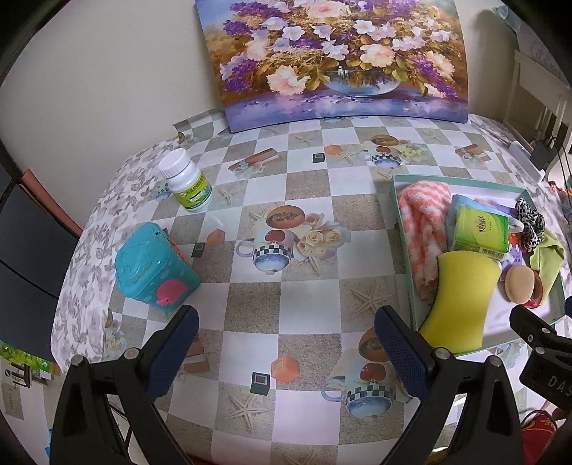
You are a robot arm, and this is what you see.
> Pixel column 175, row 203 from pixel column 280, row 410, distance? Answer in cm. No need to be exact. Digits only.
38
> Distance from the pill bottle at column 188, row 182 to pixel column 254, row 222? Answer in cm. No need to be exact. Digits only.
12
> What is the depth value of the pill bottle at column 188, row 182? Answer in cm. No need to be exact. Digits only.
29
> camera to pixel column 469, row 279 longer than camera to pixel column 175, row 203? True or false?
False.
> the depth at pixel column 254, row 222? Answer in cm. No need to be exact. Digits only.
31
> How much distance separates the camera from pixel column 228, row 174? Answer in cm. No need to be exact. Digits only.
38
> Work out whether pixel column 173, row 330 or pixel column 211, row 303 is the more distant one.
pixel column 211, row 303
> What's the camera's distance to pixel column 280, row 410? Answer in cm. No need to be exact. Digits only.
18
